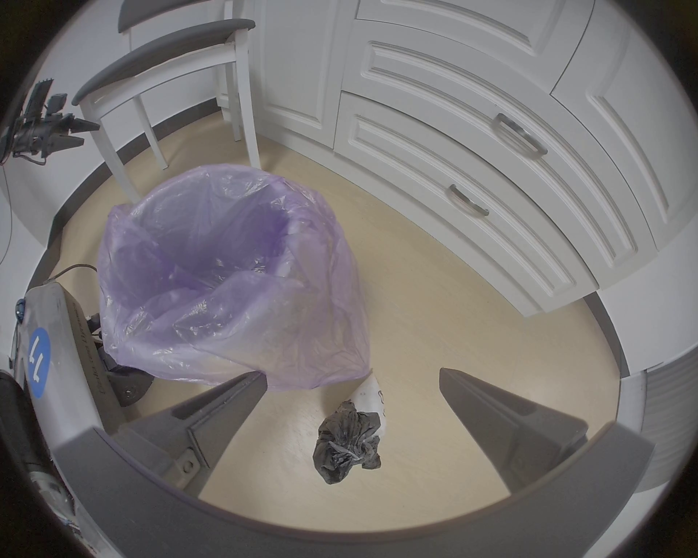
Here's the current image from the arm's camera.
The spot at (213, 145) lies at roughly 0.575 metres from the camera.
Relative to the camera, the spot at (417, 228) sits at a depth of 0.528 metres.
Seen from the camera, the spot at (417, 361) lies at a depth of 0.366 metres.
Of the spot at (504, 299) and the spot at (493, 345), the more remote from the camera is the spot at (504, 299).
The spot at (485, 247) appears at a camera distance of 0.416 metres.
